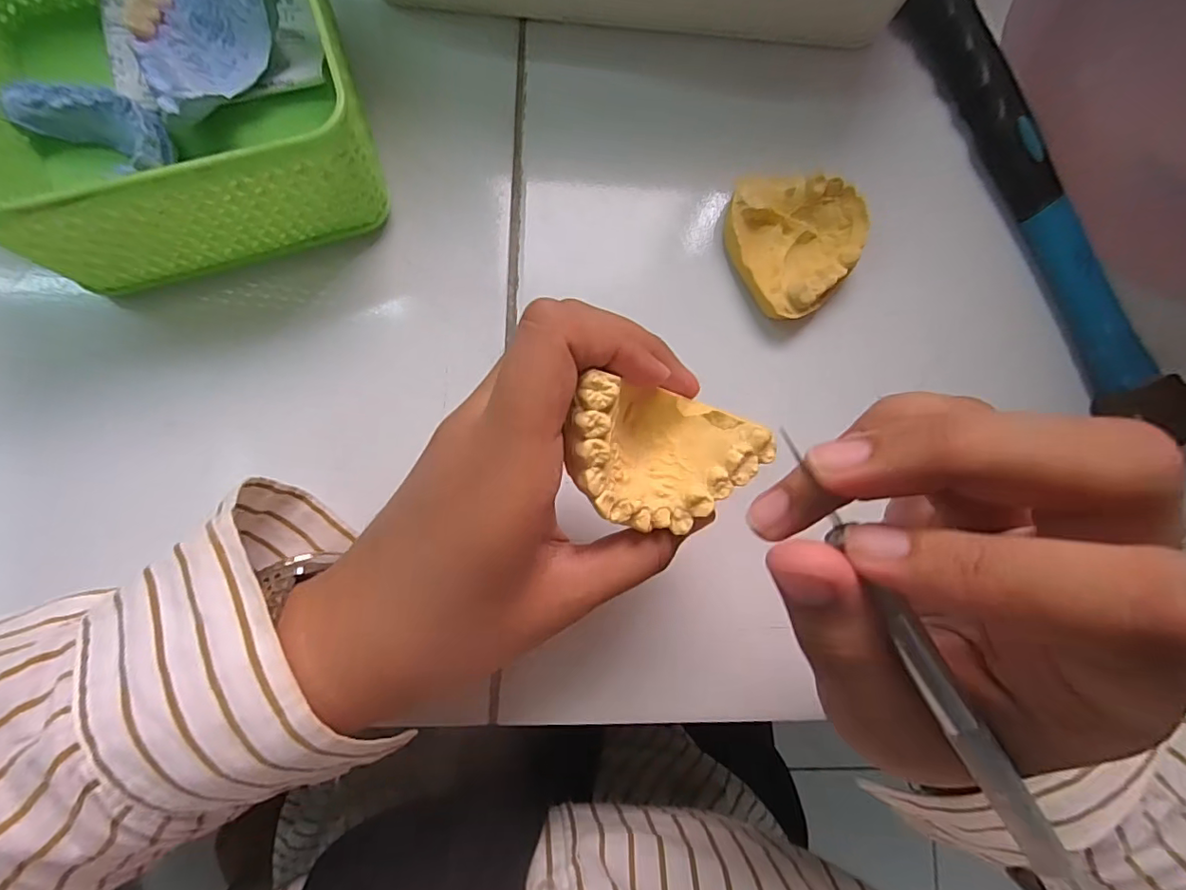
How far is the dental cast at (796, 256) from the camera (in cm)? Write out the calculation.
Edge pixels: (722, 232), (869, 232)
Real size ≈ 6.6 cm
Apparent size = 869 − 722 = 147 px
Focal length ≈ 530 px
Depth = focal length × real size ÷ apparent size = 530 × 6.6 ÷ 147 = 23.8 cm
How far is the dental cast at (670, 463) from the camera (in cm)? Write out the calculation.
Edge pixels: (573, 398), (775, 459)
Real size ≈ 6.3 cm
Apparent size = √((775 − 573)² + (459 − 398)²) = 211 px
Depth = focal length × real size ÷ apparent size = 530 × 6.3 ÷ 211 = 15.8 cm
